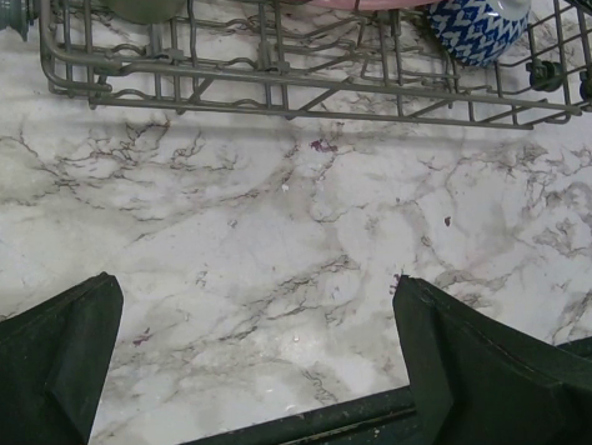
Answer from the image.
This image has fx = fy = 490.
**Question:** Could you estimate how far pixel 26,215 is from the camera, in centimetres? No need to be exact. Leave out the unit.
**Answer:** 30

**Question:** Estimate depth: pixel 394,270. Report lengths in centimetres. No need to be exact. Leave out the unit.
**Answer:** 43

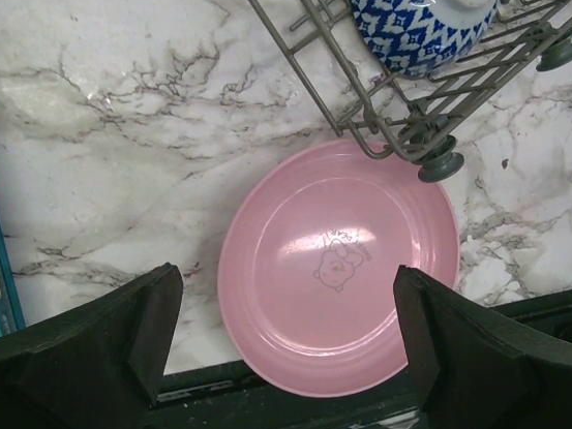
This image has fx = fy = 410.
**Question:** Could you estimate how far pixel 161,24 is from the camera, in centimetres? No need to be exact. Leave out the unit.
**Answer:** 26

**Question:** Estimate depth: pixel 247,42. Report lengths in centimetres. No need to be exact. Leave out the unit.
**Answer:** 28

